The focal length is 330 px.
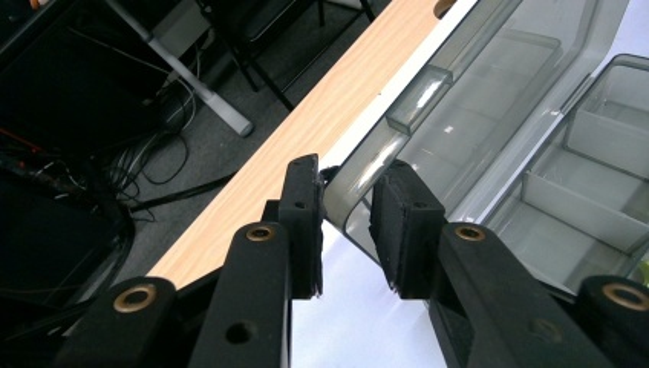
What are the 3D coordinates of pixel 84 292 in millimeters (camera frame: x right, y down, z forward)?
(-949, 426, 1304)

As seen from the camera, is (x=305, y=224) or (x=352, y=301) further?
(x=352, y=301)

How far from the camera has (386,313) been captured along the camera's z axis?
9.22 inches

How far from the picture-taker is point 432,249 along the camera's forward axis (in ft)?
0.269

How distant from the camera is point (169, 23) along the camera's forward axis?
1344 mm

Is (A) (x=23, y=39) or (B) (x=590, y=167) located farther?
(A) (x=23, y=39)

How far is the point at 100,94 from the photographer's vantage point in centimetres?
135.7

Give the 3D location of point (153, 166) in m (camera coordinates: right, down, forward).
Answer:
(-0.821, -0.086, 1.592)

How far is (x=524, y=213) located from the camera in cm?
22.4

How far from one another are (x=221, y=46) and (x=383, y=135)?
1.972 m

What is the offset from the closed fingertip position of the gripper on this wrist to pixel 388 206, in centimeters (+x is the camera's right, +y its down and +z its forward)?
(0.8, -0.1, -2.1)

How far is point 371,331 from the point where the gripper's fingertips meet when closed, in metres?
0.155

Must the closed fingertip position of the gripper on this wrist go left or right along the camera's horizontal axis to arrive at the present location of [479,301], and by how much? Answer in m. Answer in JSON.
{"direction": "right", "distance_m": 0.016}

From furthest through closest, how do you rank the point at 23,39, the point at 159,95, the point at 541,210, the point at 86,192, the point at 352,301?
1. the point at 159,95
2. the point at 86,192
3. the point at 23,39
4. the point at 352,301
5. the point at 541,210

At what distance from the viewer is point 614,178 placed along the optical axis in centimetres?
21.1

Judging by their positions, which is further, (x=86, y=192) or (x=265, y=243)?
(x=86, y=192)

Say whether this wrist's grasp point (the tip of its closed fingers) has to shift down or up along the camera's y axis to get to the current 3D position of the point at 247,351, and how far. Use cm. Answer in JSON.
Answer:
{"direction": "down", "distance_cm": 1.6}

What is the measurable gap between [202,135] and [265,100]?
1.128 feet

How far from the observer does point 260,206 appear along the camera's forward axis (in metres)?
0.356

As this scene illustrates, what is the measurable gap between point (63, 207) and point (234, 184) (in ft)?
3.786

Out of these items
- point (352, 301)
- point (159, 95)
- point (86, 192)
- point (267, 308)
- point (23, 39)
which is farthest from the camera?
point (159, 95)

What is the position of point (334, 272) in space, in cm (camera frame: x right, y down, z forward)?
(0.8, 7.0, 26.5)

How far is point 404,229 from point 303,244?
0.083 ft

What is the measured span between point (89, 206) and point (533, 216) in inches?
65.32

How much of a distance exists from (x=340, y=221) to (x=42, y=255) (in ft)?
4.832

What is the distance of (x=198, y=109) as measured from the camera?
65.11 inches

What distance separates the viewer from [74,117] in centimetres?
140.0
